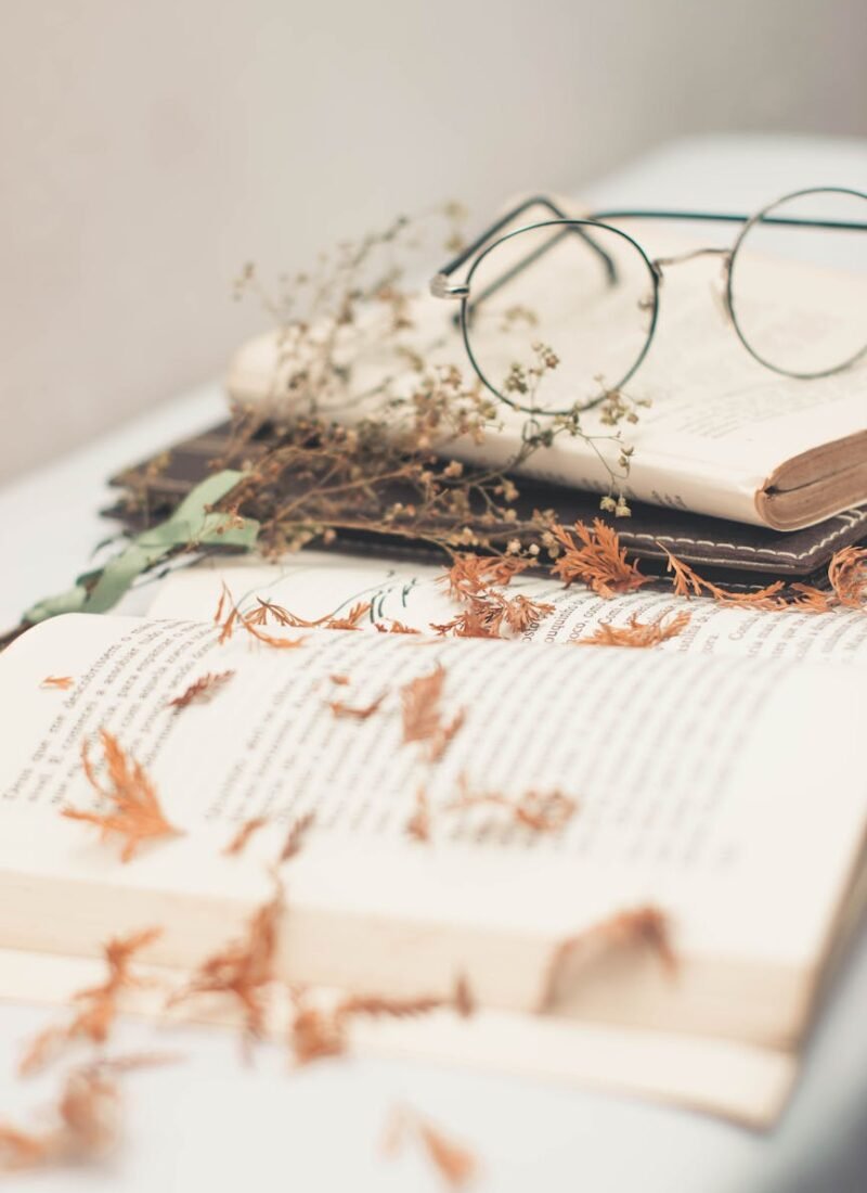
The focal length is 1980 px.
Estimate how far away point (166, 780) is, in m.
0.353
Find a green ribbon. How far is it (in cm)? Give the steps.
Position in the image: (155, 550)
Endpoints: (31, 621), (246, 474)
Span in the image = √((246 - 31)² + (621 - 474)²) = 260 px
Physical span ≈ 5.9 cm
Depth = focal length · physical span / span in the image = 1980 · 5.9 / 260 = 44.9 cm
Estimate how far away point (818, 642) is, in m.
0.384
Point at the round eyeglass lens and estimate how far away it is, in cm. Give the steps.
Position in the image: (559, 315)
Endpoints: (483, 380), (638, 248)
Span in the image = √((638 - 483)² + (380 - 248)²) = 204 px
Physical span ≈ 5.5 cm
Depth = focal length · physical span / span in the image = 1980 · 5.5 / 204 = 53.4 cm
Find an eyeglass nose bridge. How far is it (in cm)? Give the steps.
Position in the image: (691, 257)
Endpoints: (655, 257), (730, 286)
Span in the image = √((730 - 655)² + (286 - 257)²) = 80 px
Physical span ≈ 2.0 cm
Depth = focal length · physical span / span in the image = 1980 · 2.0 / 80 = 49.5 cm
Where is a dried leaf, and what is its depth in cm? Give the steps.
Position in the image: (341, 1014)
Endpoints: (288, 1034), (470, 992)
Span in the image = √((470 - 288)² + (1034 - 992)²) = 187 px
Physical span ≈ 3.1 cm
Depth = focal length · physical span / span in the image = 1980 · 3.1 / 187 = 32.8 cm
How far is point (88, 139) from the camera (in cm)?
56.6
